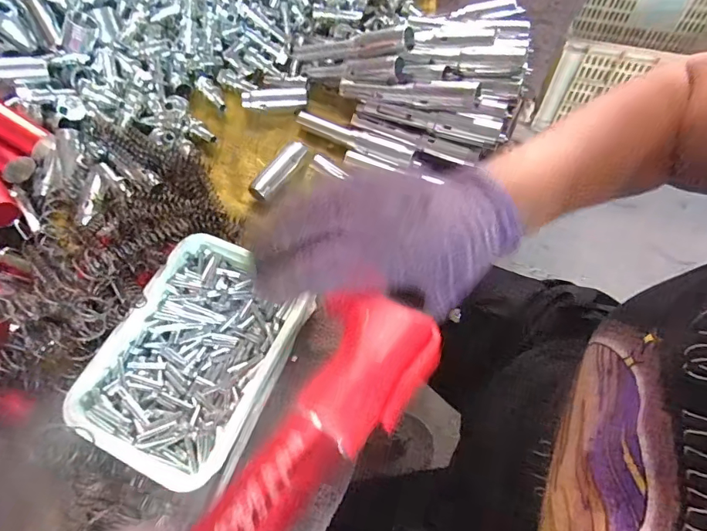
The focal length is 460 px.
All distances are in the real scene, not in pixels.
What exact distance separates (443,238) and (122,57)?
0.44 meters

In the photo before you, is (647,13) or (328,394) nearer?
(328,394)

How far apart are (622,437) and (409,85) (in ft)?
1.15

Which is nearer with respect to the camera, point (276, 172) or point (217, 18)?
point (276, 172)

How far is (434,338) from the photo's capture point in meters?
0.21

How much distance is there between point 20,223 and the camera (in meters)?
0.43

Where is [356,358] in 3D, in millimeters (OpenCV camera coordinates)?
(2, 43, 212)

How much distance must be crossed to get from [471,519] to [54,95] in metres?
0.59

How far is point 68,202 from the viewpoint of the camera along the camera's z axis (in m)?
0.43

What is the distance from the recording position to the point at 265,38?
52.2 cm

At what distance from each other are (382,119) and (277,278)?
301mm

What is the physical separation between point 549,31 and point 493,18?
0.236 feet

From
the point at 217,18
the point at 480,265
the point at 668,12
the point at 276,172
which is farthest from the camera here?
the point at 668,12

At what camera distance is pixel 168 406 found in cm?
34.9

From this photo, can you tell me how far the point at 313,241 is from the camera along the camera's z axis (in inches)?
8.72

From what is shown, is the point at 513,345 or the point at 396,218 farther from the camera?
the point at 513,345

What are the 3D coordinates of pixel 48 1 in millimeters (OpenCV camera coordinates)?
(-325, -281, 484)

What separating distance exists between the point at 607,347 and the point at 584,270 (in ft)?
3.20

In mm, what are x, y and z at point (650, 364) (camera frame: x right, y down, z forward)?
(152, 51, 233)

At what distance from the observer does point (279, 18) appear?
0.54m

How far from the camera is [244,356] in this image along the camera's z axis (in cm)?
36.6

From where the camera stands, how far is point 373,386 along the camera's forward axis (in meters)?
0.21

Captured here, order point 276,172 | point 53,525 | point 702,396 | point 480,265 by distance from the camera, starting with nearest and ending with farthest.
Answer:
1. point 702,396
2. point 480,265
3. point 53,525
4. point 276,172
